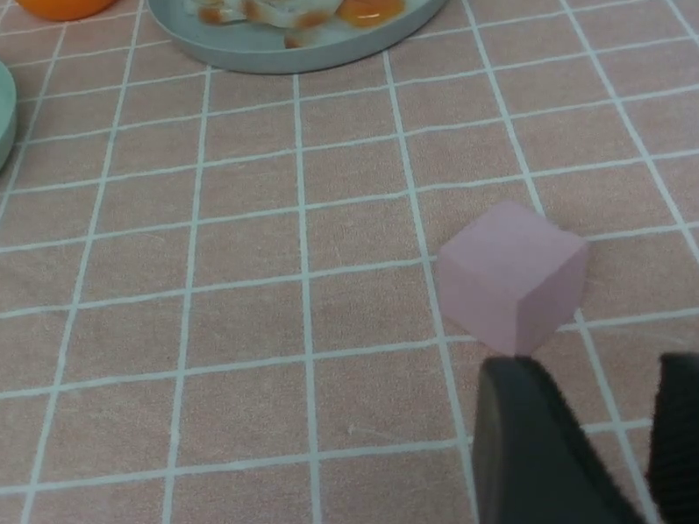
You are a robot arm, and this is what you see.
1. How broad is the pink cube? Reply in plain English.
Measured across, the pink cube comes to 5.3 centimeters.
